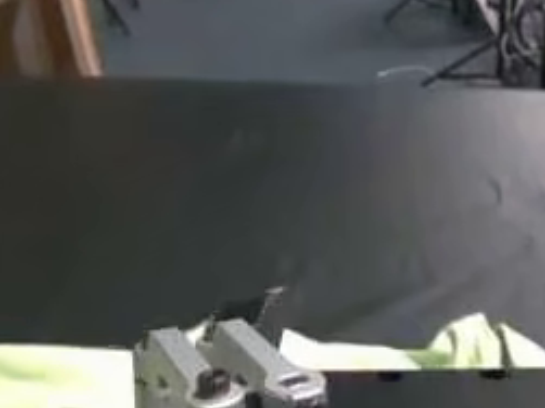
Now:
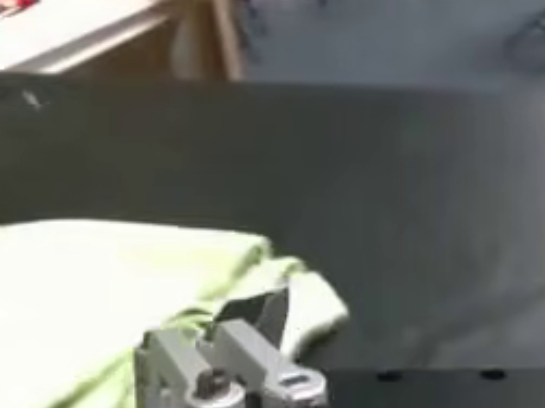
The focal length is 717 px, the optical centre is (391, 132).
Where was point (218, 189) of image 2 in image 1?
[11, 206]
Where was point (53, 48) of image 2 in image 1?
out of view
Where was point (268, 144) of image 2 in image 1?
[77, 150]
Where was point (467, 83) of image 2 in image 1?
[346, 57]
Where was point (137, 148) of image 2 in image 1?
out of view
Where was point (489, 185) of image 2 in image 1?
[308, 191]
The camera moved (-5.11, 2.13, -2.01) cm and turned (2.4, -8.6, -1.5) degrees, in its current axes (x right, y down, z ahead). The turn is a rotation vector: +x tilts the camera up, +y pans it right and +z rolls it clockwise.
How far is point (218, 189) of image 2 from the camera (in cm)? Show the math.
In image 1: (11, 206)
Lens distortion: small
Corrected for the turn = (11, 206) rotated by (-2.4, 8.6, 1.5) degrees = (136, 223)
Disparity in x = 136 - 218 = -82 px
Pixels from centre = 136 - 391 = -255 px
Depth = (focal length * move right - pixels from centre * move ahead) / disparity = (717 * (-5.11) - (-255) * (-2.01)) / (-82) = (-3663.87 - 512.55) / (-82) = -4176.42 / (-82) = 50.9 cm
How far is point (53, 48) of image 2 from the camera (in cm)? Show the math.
In image 1: out of view, so can't triangulate
Estimated depth ~ 96.0 cm
